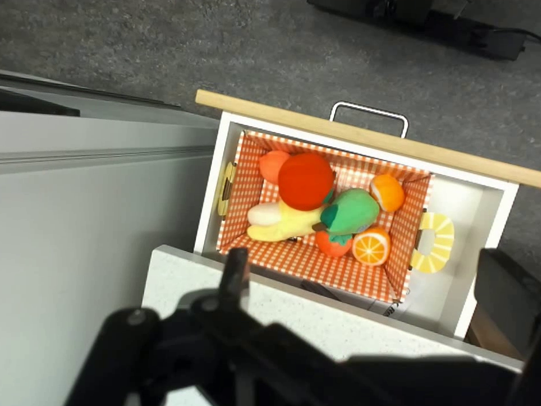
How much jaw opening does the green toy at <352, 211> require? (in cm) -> 7.8 centimeters
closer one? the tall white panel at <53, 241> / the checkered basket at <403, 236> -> the tall white panel
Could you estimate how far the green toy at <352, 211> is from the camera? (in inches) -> 23.2 inches
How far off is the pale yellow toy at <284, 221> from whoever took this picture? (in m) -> 0.626 meters
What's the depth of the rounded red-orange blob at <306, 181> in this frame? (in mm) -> 570 millimeters
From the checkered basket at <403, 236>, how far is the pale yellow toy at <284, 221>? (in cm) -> 17.2 centimeters
